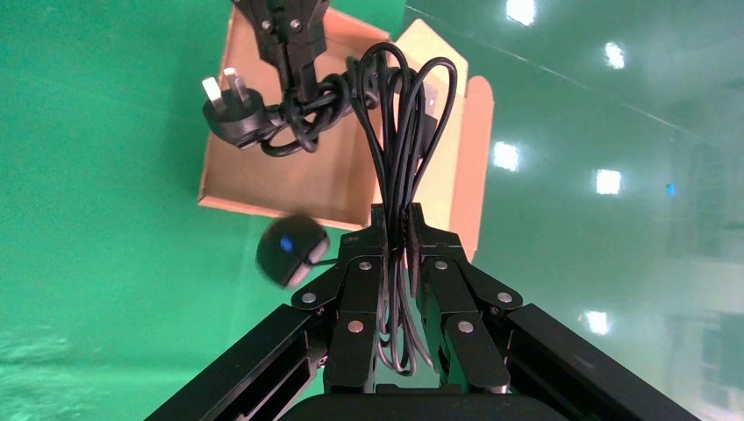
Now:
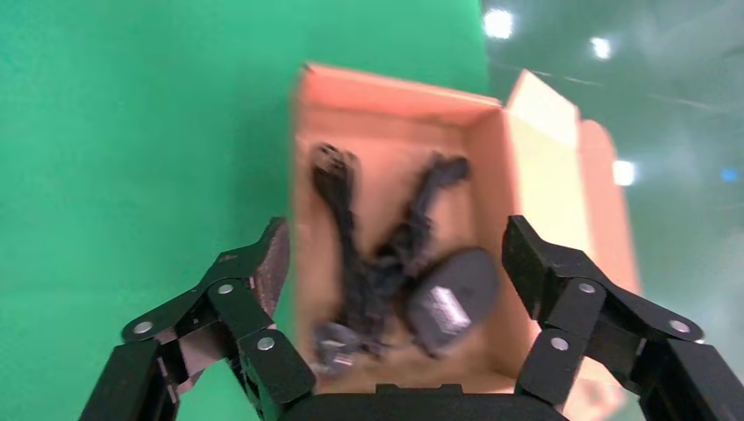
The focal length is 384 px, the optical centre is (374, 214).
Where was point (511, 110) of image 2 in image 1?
[398, 44]
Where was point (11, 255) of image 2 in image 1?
[22, 48]
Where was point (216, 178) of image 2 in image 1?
[169, 38]
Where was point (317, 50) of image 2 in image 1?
out of view
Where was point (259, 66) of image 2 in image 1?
out of view
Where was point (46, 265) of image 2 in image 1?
[44, 61]
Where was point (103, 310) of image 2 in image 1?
[78, 101]
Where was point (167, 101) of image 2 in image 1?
out of view
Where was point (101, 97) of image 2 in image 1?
out of view
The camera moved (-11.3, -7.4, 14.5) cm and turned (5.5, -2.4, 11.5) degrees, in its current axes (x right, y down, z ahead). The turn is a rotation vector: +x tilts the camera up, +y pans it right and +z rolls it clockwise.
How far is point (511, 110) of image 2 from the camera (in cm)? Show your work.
In image 1: (398, 44)
Lens distortion: small
Corrected for the turn = (398, 44) rotated by (-5.5, 2.4, -11.5) degrees = (383, 83)
Disparity in x = 383 − 511 = -128 px
Pixels from centre = 383 − 374 = 9 px
Depth = (focal length × move right − pixels from centre × move ahead) ÷ disparity = (384 × (-11.3) − 9 × 14.5) ÷ (-128) = (-4339.2 − 130.5) ÷ (-128) = -4469.7 ÷ (-128) = 34.9 cm
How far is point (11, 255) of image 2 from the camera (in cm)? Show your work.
In image 1: (22, 48)
Lens distortion: small
Corrected for the turn = (22, 48) rotated by (-5.5, 2.4, -11.5) degrees = (39, 161)
Disparity in y = 161 − 255 = -94 px
Pixels from centre = 161 − 214 = -53 px
Depth = (focal length × move down − pixels from centre × move ahead) ÷ disparity = (384 × (-7.4) − (-53) × 14.5) ÷ (-94) = (-2841.6 − (-768.5)) ÷ (-94) = -2073.1 ÷ (-94) = 22.1 cm
